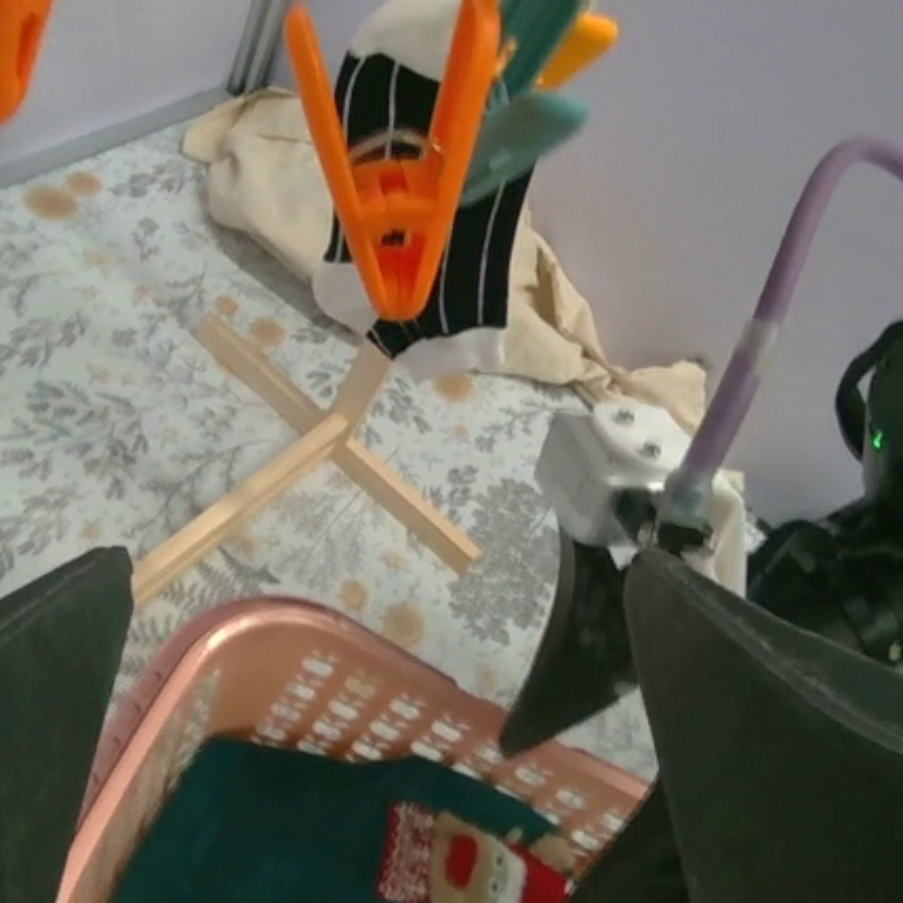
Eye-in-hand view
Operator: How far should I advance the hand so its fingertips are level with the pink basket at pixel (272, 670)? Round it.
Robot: About 0.10 metres along the axis.
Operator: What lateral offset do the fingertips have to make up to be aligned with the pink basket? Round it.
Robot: About 0.05 metres left, I think.
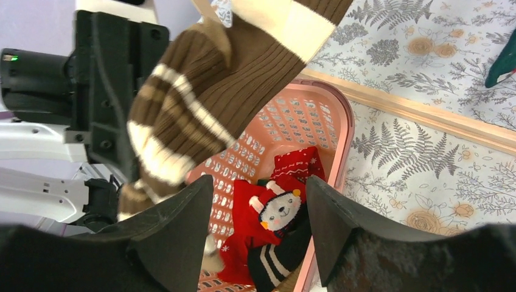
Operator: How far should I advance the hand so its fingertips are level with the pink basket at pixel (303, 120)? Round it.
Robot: About 0.20 metres along the axis.
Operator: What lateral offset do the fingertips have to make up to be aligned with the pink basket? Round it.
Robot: About 0.07 metres right, I think.
